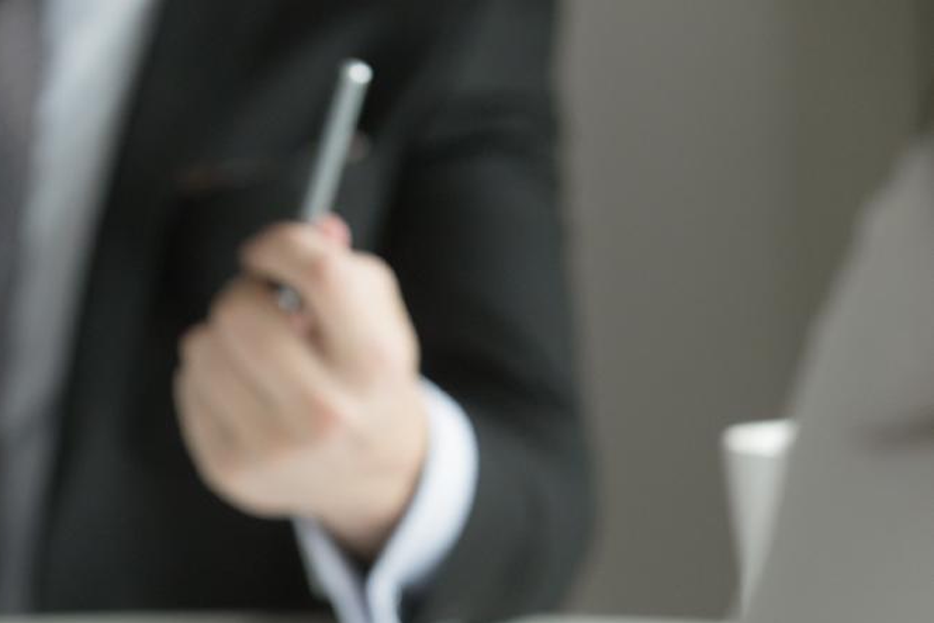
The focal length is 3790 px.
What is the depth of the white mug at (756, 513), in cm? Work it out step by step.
Edge pixels: (741, 423), (741, 612)
Real size ~ 6.6 cm
Size in the image = 612 - 423 = 189 px
Depth = focal length * real size / size in the image = 3790 * 6.6 / 189 = 132.3 cm
